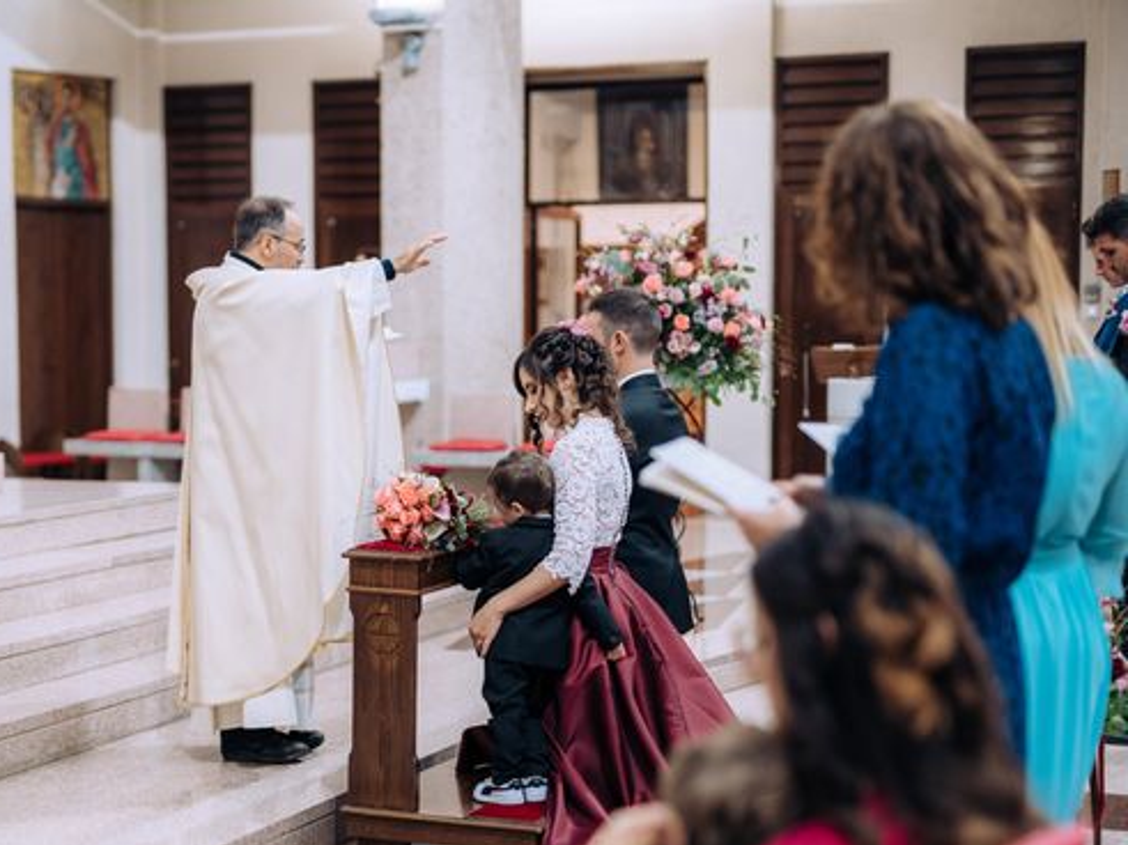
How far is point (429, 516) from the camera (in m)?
5.26
